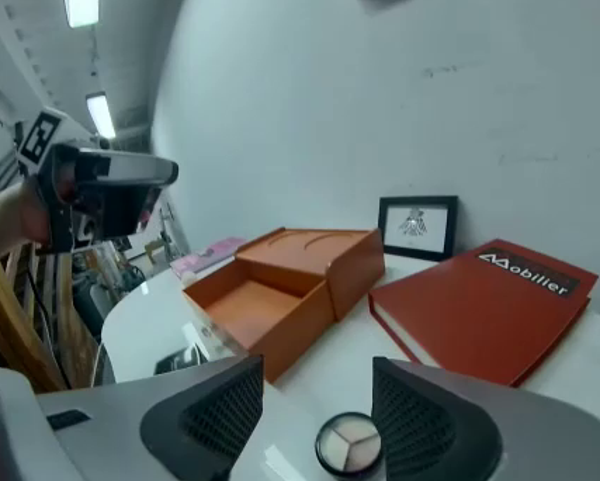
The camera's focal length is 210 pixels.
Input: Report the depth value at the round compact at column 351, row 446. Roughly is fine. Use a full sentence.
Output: The range from the camera to the round compact at column 351, row 446 is 12 cm.
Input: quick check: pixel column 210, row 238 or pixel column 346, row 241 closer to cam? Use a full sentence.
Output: In the comparison between pixel column 210, row 238 and pixel column 346, row 241, the closer to the camera is pixel column 346, row 241.
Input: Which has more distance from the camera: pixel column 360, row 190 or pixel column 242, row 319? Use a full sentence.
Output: As for pixel column 242, row 319 and pixel column 360, row 190, the farther away is pixel column 360, row 190.
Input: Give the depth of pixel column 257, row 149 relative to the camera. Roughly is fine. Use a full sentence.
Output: Pixel column 257, row 149 has a depth from the camera of 72 cm.
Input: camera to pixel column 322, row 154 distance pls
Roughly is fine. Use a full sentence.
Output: Pixel column 322, row 154 has a depth from the camera of 50 cm.
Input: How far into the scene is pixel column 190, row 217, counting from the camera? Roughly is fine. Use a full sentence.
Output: The camera depth at pixel column 190, row 217 is 209 cm.
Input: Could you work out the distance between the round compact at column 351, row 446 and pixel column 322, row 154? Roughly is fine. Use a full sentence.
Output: The 3D distance between the round compact at column 351, row 446 and pixel column 322, row 154 comes to 53 cm.
